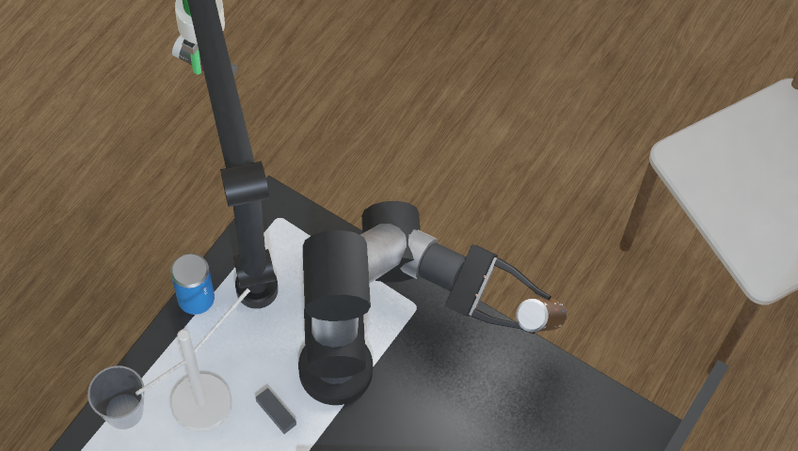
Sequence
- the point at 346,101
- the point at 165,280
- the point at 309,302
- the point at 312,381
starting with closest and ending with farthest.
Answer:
the point at 309,302 → the point at 312,381 → the point at 165,280 → the point at 346,101

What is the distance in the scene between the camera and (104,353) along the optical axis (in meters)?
3.51

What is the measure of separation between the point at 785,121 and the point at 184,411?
155.5 cm

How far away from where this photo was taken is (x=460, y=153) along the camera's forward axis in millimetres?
3788

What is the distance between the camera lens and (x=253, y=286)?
2596 mm

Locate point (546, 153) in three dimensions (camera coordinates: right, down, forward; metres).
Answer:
(0.377, -0.184, 3.794)

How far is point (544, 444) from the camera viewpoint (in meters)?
2.55

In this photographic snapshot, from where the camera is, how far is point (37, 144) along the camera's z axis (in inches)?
148.34

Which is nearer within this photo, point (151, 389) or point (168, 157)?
point (151, 389)

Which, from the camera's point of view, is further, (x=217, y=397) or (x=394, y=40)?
(x=394, y=40)

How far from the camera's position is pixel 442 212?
3708 millimetres

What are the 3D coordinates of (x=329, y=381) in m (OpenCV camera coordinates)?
(-0.119, 0.269, 2.543)

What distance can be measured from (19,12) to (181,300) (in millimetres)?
1649

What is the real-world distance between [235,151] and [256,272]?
36.9 cm

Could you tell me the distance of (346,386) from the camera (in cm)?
254.8

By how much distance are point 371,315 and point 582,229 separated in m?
1.18

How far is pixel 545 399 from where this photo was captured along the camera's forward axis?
2.58 m
